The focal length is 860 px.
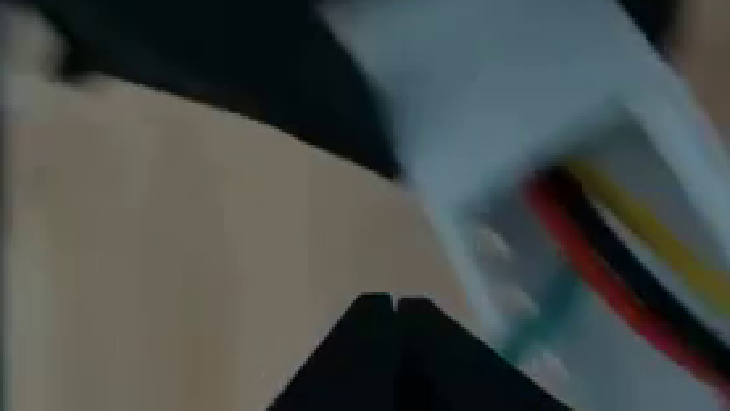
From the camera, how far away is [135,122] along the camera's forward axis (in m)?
0.313

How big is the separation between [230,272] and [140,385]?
0.171ft

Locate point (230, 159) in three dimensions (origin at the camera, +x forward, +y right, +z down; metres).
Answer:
(0.279, -0.045, -0.015)

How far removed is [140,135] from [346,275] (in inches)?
4.43

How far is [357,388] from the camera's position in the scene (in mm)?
77

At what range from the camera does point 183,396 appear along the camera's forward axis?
0.270 meters

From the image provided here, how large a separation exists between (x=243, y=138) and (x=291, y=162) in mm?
24

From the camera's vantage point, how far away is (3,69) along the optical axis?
376 mm

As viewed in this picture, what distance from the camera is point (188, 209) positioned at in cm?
28.7

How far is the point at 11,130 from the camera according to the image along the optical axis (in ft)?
1.183

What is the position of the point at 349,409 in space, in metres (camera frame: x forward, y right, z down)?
(0.072, -0.002, 0.017)

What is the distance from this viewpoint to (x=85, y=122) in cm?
33.2

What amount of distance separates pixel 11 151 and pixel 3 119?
0.063ft

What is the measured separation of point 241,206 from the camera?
10.75 inches

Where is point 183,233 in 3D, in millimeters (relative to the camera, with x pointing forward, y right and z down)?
(286, -62, 9)

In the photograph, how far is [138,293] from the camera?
0.961 feet
